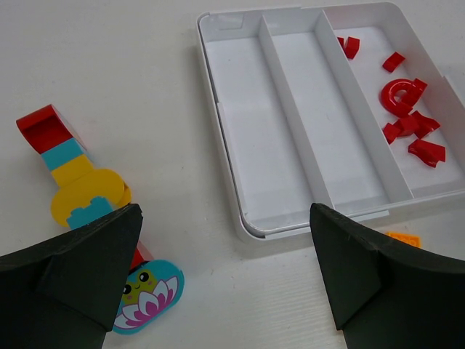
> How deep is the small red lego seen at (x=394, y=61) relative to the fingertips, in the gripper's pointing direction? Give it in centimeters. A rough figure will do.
26 centimeters
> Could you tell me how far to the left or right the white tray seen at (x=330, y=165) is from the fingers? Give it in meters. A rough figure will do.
0.11 meters right
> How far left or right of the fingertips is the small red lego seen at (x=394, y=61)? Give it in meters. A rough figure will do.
0.21 meters right
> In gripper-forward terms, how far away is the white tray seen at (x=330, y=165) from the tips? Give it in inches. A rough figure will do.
5 inches
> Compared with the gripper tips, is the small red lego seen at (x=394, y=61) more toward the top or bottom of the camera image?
top
